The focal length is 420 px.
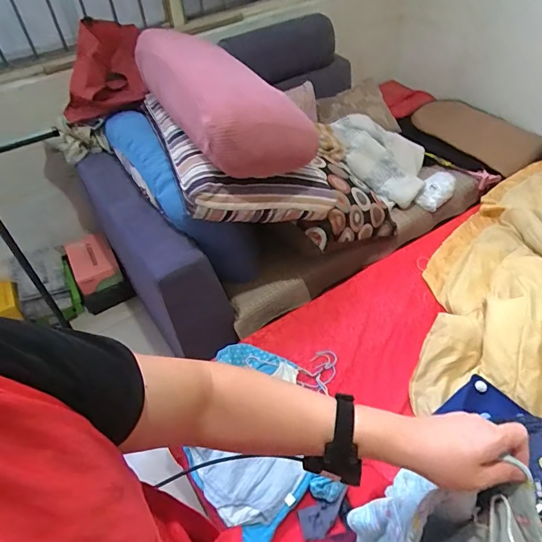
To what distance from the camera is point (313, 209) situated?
1.302 m

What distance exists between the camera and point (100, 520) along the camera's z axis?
0.854 feet

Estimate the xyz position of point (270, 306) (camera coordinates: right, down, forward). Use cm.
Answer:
(-0.1, 13.7, 158.6)

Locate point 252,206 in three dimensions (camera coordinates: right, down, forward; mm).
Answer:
(-52, -186, 1196)

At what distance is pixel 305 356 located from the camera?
1.331 meters

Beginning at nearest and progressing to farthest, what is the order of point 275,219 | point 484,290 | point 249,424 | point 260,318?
point 249,424 < point 275,219 < point 484,290 < point 260,318

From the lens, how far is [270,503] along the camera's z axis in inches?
38.70

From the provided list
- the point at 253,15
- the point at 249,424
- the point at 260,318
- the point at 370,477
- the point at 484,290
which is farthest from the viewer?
the point at 253,15

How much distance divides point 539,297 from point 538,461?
1.549ft

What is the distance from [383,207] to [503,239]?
0.461m

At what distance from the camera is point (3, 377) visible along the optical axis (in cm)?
24.2

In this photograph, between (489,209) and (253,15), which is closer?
(489,209)

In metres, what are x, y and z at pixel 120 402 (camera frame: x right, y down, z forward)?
(-0.122, 0.106, 0.336)

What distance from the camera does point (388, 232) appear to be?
1.722 m

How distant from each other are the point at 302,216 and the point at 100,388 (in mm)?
1053

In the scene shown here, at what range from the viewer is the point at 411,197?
6.154 ft

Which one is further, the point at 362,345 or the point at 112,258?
the point at 112,258

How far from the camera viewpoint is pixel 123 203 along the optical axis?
1502 millimetres

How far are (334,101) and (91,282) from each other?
1554 mm

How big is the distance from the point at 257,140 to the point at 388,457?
843 millimetres

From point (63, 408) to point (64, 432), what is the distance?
0.047 feet

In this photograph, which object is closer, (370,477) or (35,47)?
(370,477)

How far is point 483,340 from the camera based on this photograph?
121.3 cm
